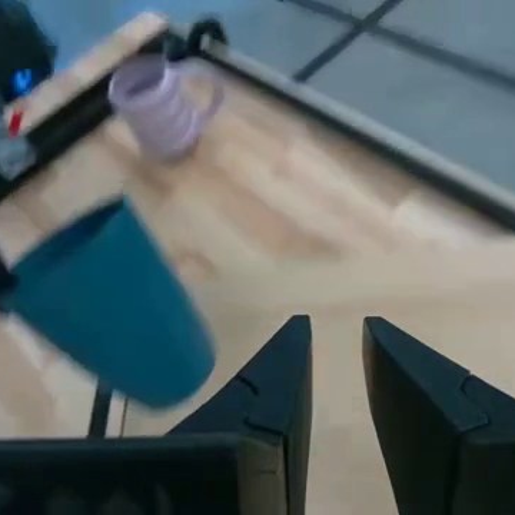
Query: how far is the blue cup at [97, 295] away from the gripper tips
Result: 144 millimeters
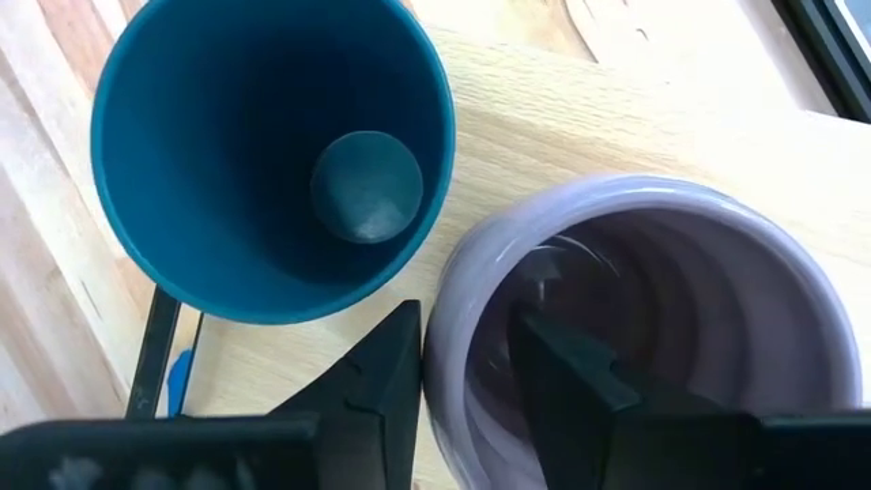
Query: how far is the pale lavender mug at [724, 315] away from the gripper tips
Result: 71 millimeters
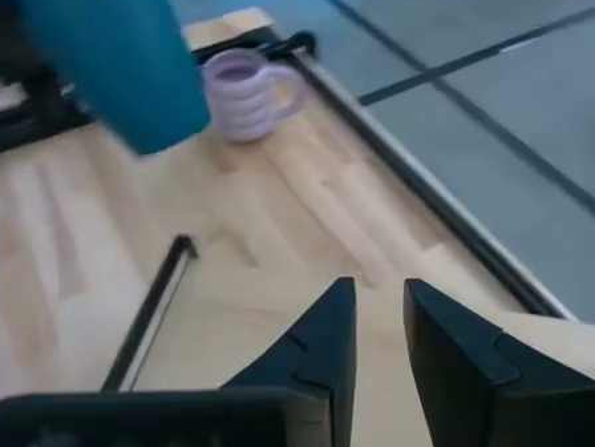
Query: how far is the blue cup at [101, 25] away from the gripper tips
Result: 210 millimeters
